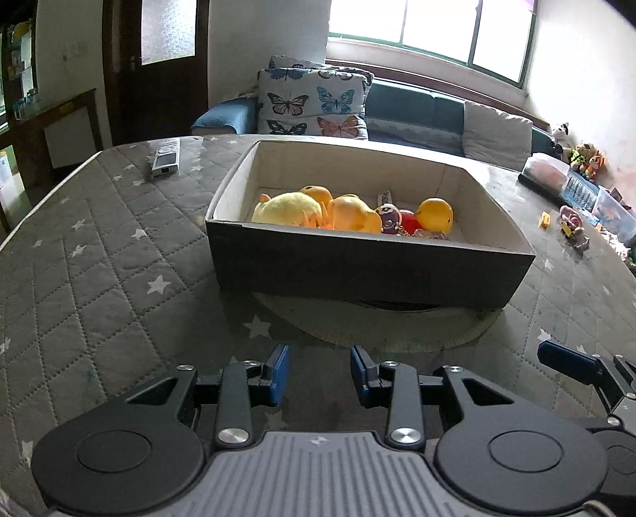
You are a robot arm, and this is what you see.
Input: Say whether the yellow plush duck near [287, 206] sits closer to the lens than the red ball near [410, 218] does. (yes/no)
Output: yes
Input: If you measured from the camera, would the remote near [164, 159] or the keychain-like trinket near [387, 213] be closer? Reply in plain English.
Output: the keychain-like trinket
Input: How far from the yellow plush duck near [287, 206] is the remote near [164, 159]? Reply in plain English.
Output: It comes to 33.5 cm.
Input: Estimate how far from the lens the cardboard box near [370, 266] is. Reply in plain English.
Output: About 21.7 cm from the camera.
Input: Quick one: depth of the quilted table cover near [99, 254]? Reply in plain English.
Output: About 26.2 cm.
